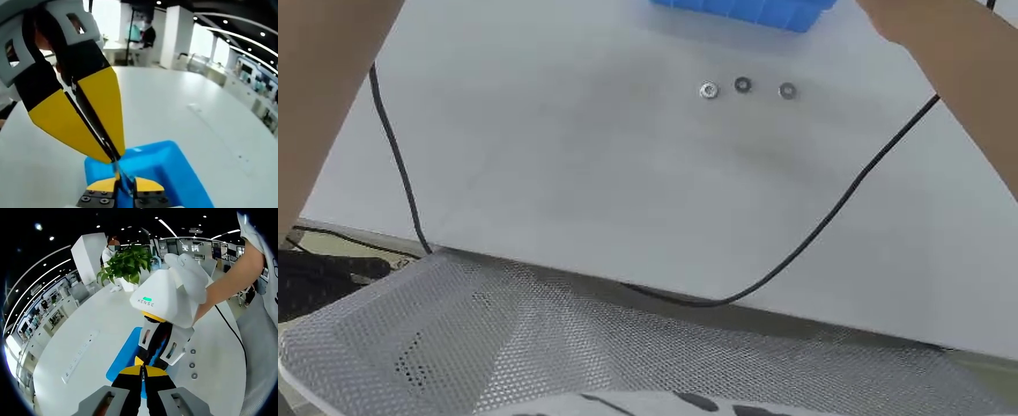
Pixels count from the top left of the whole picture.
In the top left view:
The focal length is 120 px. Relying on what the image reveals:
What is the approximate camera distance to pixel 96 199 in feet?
0.19

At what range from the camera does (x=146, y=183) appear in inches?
3.43

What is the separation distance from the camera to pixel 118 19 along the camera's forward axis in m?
2.79

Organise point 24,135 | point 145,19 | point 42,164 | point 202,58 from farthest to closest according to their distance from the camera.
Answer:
point 202,58
point 145,19
point 24,135
point 42,164

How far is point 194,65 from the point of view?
7.897ft

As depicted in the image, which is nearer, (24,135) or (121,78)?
(24,135)

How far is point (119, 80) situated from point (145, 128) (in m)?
0.28

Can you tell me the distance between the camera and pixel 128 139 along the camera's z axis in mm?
229

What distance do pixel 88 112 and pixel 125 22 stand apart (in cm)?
361.0

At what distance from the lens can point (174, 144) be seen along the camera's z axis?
0.16 metres

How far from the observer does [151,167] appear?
17.9cm

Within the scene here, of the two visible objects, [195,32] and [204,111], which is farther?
[195,32]

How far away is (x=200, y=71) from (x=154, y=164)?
271.6 centimetres

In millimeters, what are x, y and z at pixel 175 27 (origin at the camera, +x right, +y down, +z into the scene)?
(1076, -2181, 2852)

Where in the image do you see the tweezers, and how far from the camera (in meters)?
[124,180], 0.091 meters

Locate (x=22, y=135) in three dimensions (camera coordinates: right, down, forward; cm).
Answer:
(-25.8, 6.2, 17.4)

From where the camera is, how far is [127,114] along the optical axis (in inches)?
11.85

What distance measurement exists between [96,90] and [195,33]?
4364 millimetres
